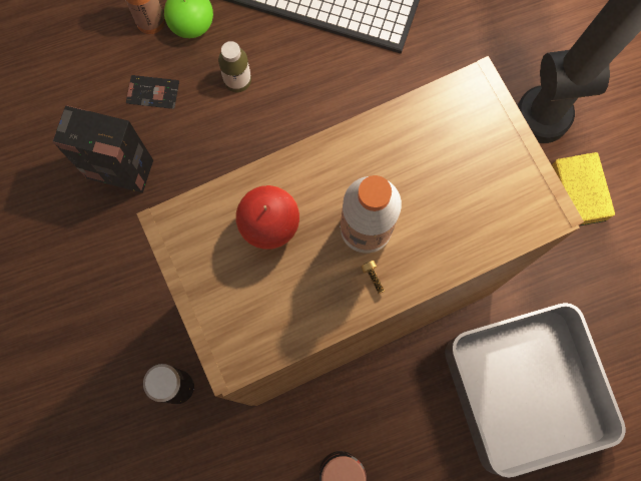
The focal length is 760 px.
Q: The card at column 152, row 91 is how far from the camera?
A: 132 cm
Q: Point column 245, row 292 is how far from the camera?
A: 79 cm
Q: The can at column 168, row 384 is how far from the camera?
A: 107 cm
Q: The sponge at column 586, row 186 is how far from the camera?
A: 124 cm
Q: The box at column 103, row 148 is how far from the camera?
A: 111 cm
Q: Point column 173, row 1 is how far from the camera?
A: 128 cm
